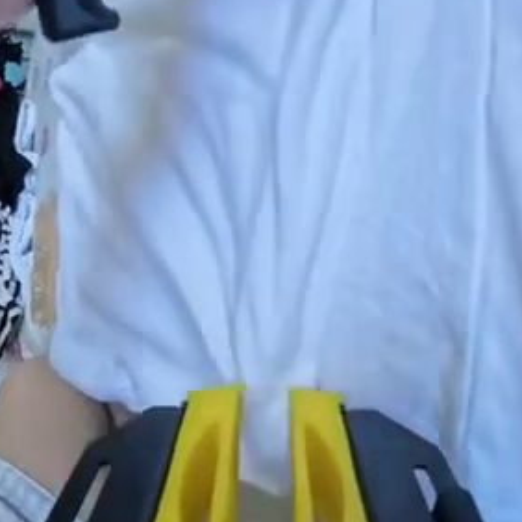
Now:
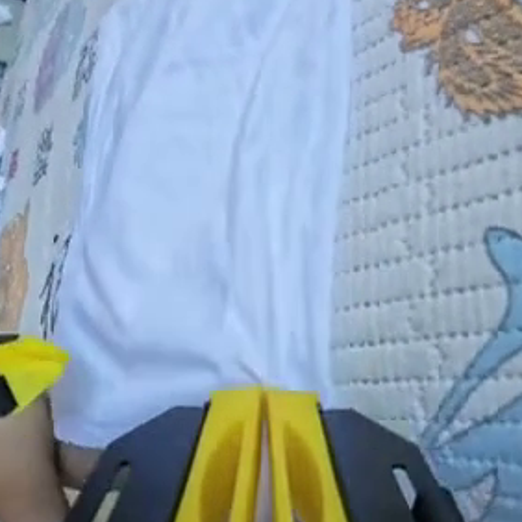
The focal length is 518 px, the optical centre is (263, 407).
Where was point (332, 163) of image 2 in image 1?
[396, 145]
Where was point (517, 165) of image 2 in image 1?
out of view
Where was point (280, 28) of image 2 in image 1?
out of view
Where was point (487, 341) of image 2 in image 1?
out of view
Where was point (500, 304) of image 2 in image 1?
out of view
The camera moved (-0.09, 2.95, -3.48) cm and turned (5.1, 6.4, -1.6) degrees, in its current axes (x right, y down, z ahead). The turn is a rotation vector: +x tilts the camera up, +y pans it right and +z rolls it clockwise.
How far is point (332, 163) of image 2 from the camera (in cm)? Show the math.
Match in image 1: (396, 145)
Lens distortion: too large to triangulate
Depth ≈ 19.1 cm
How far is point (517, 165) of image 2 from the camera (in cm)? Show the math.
Match in image 1: out of view, so can't triangulate
Depth ≈ 13.4 cm
